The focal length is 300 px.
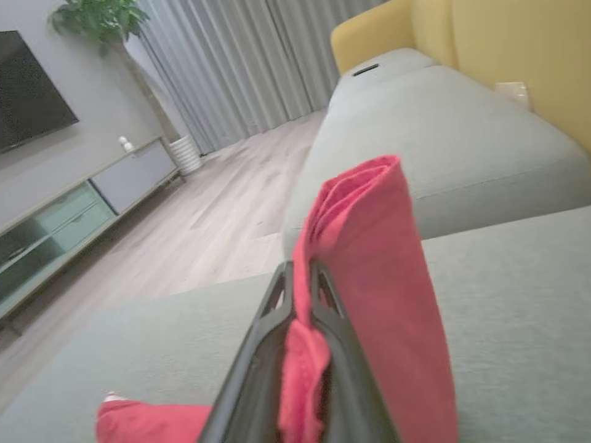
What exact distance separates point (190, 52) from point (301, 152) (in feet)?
7.41

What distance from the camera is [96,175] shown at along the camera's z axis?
224.8 centimetres

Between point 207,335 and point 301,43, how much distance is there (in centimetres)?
361.9

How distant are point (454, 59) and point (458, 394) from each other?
1506 millimetres

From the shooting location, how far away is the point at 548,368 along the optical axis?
0.18m

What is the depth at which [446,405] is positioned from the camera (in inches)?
5.62

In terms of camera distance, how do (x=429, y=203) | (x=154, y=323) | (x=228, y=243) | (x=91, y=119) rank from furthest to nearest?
(x=91, y=119) → (x=228, y=243) → (x=429, y=203) → (x=154, y=323)

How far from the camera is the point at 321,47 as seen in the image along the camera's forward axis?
333.3cm

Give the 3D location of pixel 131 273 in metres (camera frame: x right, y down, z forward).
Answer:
(-0.921, 0.293, 1.682)

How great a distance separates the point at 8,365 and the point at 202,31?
11.521ft

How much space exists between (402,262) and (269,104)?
12.775 ft

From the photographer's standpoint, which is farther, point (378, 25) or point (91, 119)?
point (91, 119)

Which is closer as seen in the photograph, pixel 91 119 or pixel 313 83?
pixel 91 119

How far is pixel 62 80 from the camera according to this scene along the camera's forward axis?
8.397 feet

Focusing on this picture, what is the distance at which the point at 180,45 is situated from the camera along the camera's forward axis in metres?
3.59

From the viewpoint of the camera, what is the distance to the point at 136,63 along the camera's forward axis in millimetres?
3343

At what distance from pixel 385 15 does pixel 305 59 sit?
1.26 meters

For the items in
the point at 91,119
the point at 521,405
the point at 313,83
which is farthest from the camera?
the point at 313,83

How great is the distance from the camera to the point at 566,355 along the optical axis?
186 mm

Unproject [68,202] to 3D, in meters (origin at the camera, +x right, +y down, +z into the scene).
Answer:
(-1.519, -0.125, 2.027)

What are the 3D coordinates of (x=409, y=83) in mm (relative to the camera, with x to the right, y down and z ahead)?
(422, -507, 1150)

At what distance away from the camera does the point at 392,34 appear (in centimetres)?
236.1

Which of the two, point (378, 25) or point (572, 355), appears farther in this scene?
point (378, 25)
